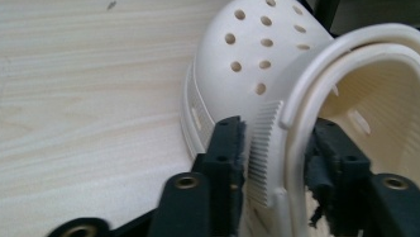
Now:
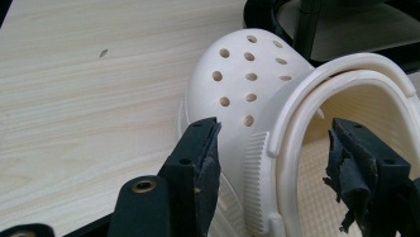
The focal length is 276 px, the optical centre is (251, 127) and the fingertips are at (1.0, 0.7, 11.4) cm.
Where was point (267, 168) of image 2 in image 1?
[277, 139]
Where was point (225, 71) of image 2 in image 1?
[239, 34]
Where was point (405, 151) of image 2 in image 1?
out of view
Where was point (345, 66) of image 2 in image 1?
[374, 37]
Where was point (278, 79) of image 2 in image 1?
[296, 47]
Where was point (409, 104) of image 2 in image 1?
out of view
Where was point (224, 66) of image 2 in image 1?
[238, 29]
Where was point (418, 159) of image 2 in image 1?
out of view
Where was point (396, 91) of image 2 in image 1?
out of view
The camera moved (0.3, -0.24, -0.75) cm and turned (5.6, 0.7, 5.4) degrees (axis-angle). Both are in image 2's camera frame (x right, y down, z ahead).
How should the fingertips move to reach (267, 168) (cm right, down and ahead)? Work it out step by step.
In image 1: (277, 139)
Lens distortion: small
With the camera's turn undone = (277, 139) rotated by (-5.6, -0.7, -5.4) degrees = (276, 164)
Shift in x = 276 - 267 = 9 px, too small to triangulate
Estimated depth ≈ 9.0 cm
Right of the camera = (x - centre x) · depth / focal length = (267 - 251) · 9.0 / 276 = 0.5 cm
Down from the camera = (y - centre y) · depth / focal length = (168 - 127) · 9.0 / 276 = 1.3 cm
From the fingertips = (right, down, depth) - fingertips = (0.5, 1.3, 9.0) - (1.0, 0.7, 11.4) = (-0.5, 0.6, -2.4) cm
Between the fingers? yes
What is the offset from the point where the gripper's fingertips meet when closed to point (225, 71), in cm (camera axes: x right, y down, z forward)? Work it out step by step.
In image 1: (239, 34)
Lens distortion: small
With the camera's turn undone = (239, 34) rotated by (-5.6, -0.7, -5.4) degrees = (229, 65)
Shift in y = 65 - 71 = -6 px, too small to triangulate
Estimated depth ≈ 17.6 cm
Right of the camera = (x - centre x) · depth / focal length = (225 - 251) · 17.6 / 276 = -1.7 cm
Down from the camera = (y - centre y) · depth / focal length = (71 - 127) · 17.6 / 276 = -3.6 cm
From the fingertips = (right, down, depth) - fingertips = (-1.7, -3.6, 17.6) - (1.0, 0.7, 11.4) = (-2.7, -4.3, 6.2) cm
Between the fingers? no
